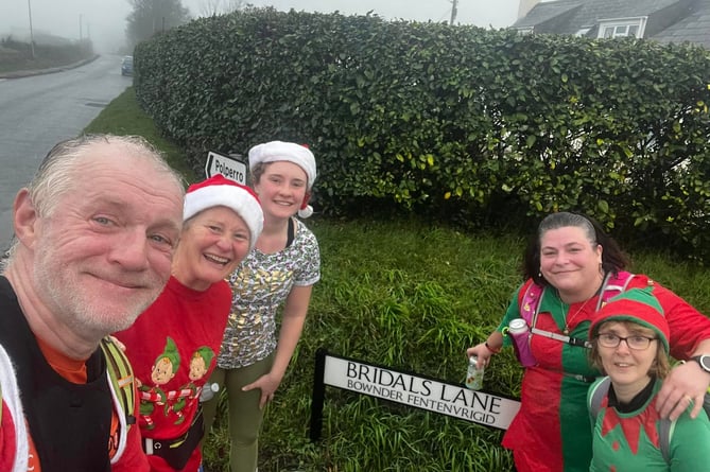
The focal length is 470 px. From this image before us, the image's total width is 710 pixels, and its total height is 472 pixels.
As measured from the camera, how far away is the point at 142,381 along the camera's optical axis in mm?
1448

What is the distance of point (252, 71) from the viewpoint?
5281 mm

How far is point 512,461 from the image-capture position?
254cm

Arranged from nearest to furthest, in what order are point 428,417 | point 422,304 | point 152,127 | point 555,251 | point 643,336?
point 643,336 → point 555,251 → point 428,417 → point 422,304 → point 152,127

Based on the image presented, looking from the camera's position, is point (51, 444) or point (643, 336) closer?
point (51, 444)

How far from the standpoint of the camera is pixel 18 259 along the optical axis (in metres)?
0.95

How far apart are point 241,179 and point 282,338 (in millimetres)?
1096

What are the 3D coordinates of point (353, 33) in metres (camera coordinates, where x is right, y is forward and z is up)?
(-0.01, 4.64, 1.98)

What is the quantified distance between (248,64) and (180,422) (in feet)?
15.3

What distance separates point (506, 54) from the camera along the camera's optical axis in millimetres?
4402

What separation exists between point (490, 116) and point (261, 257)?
3295mm

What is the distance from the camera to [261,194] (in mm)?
2012

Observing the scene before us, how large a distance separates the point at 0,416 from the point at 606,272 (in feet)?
5.89

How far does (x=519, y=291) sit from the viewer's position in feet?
6.46

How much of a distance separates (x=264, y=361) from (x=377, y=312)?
131cm

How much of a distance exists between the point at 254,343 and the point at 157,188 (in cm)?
118

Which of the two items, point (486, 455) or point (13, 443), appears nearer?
point (13, 443)

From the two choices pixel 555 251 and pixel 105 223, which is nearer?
pixel 105 223

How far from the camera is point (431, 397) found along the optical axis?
7.27ft

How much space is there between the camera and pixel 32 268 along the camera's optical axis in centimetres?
93

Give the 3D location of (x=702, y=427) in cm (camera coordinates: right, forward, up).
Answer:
(94, 128, -52)

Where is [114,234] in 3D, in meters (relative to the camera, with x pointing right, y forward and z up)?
(-0.50, 0.98, 0.00)

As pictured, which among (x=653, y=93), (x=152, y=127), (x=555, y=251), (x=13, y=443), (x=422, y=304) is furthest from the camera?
(x=152, y=127)
